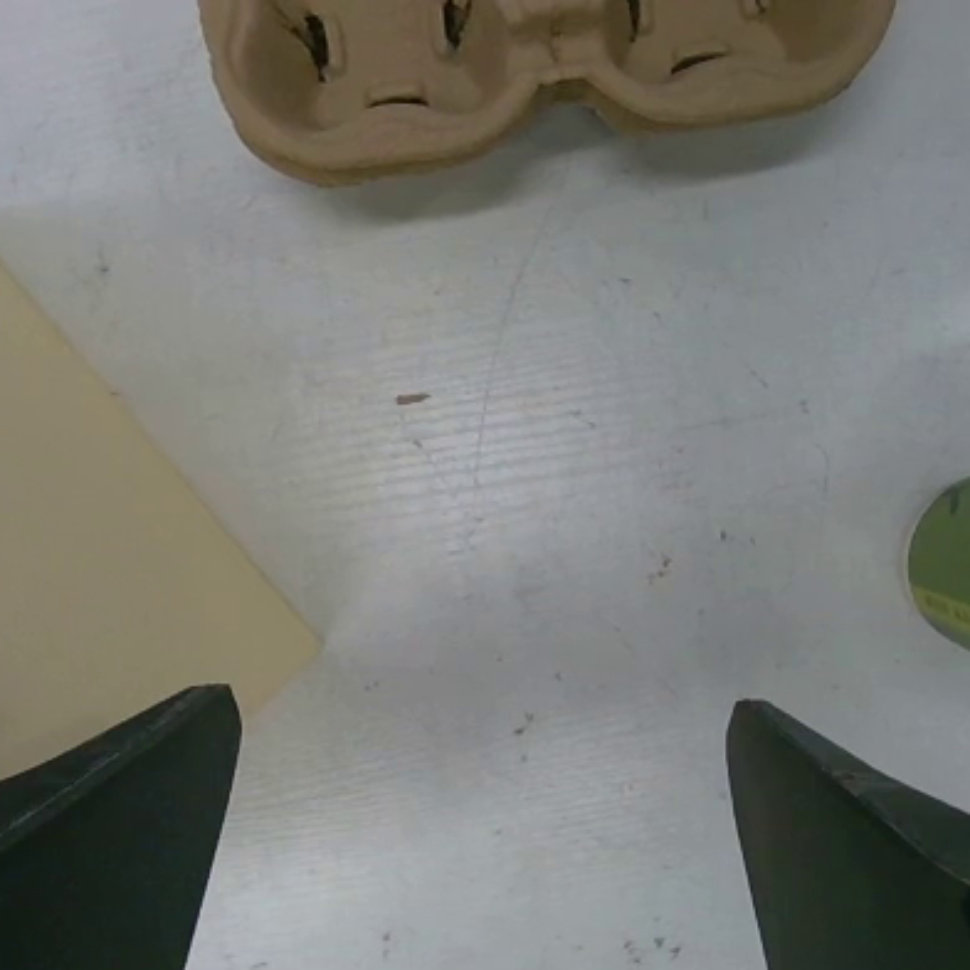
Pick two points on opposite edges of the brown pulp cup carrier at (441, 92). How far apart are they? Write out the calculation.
Physical size ~ 19.0 cm
Endpoints: (220, 92), (837, 92)
Apparent size = 837 - 220 = 617 px
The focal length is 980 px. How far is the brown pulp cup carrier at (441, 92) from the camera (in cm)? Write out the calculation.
Depth = focal length * physical size / apparent size = 980 * 19.0 / 617 = 30.2 cm
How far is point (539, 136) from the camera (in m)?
0.354
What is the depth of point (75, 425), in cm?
30.1
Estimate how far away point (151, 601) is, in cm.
25.7
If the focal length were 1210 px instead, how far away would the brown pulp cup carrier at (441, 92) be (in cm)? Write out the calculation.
Depth = focal length * physical size / apparent size = 1210 * 19.0 / 617 = 37.3 cm
